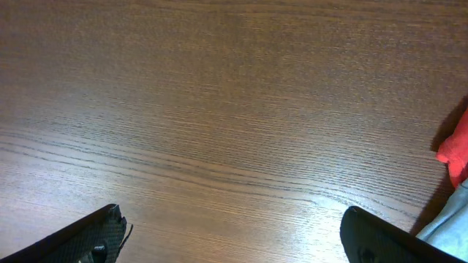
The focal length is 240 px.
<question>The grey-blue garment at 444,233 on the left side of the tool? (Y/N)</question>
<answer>N</answer>
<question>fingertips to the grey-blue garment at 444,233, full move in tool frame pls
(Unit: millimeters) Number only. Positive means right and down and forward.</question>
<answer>[190, 100, 84]</answer>
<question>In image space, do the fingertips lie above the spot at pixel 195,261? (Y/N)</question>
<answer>Y</answer>
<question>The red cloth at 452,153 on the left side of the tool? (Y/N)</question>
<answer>N</answer>
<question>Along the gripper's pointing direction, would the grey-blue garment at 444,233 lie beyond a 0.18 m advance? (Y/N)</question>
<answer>N</answer>
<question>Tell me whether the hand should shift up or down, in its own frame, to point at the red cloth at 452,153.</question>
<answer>down</answer>
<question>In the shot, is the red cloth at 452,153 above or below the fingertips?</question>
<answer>above</answer>
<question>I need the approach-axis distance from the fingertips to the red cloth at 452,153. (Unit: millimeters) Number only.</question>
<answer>97</answer>
